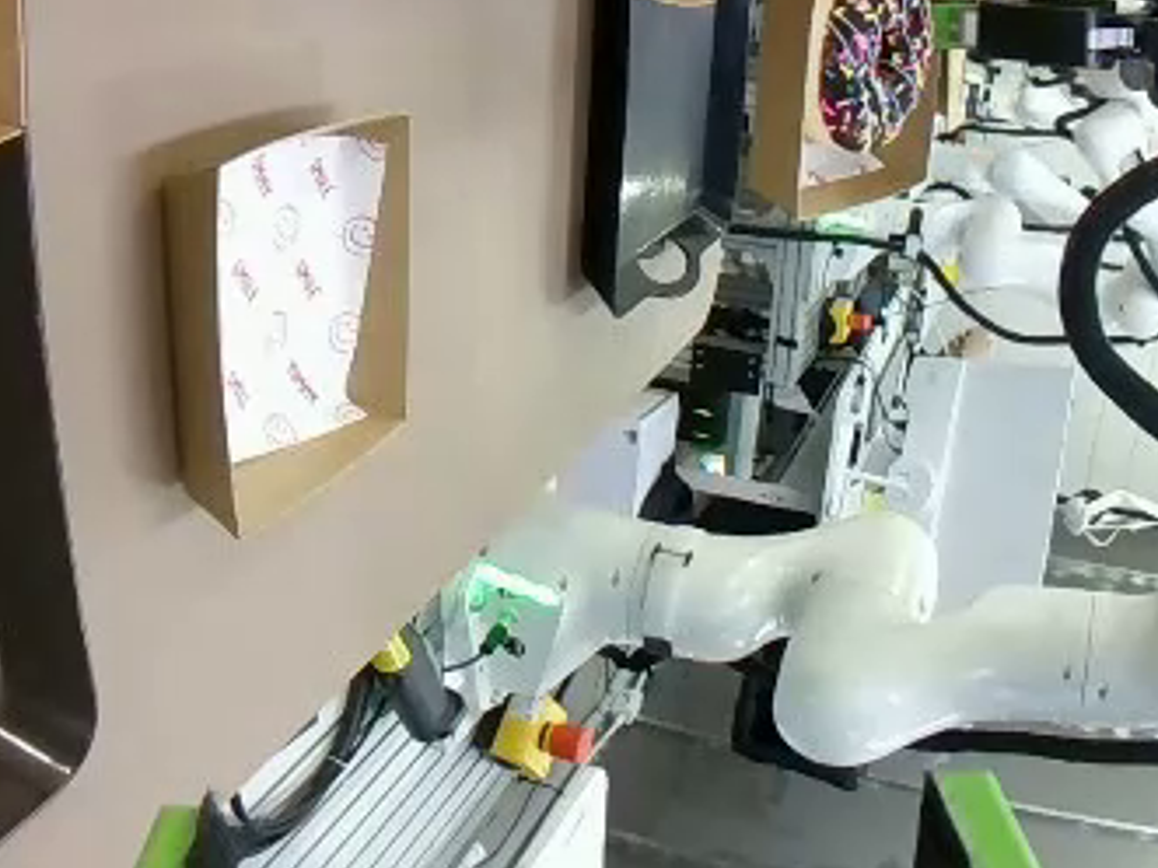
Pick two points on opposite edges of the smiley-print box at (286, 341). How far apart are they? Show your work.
True size ≈ 15.8 cm
Endpoints: (286, 127), (286, 512)
Size in pixels = 512 - 127 = 385 px
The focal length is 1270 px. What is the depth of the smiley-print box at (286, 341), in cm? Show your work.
Depth = focal length * true size / size in pixels = 1270 * 15.8 / 385 = 52.1 cm
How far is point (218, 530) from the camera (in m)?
0.509
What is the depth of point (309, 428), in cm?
54.8
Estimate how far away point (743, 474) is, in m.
2.795
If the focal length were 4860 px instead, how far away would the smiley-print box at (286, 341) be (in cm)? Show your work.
Depth = focal length * true size / size in pixels = 4860 * 15.8 / 385 = 199.4 cm
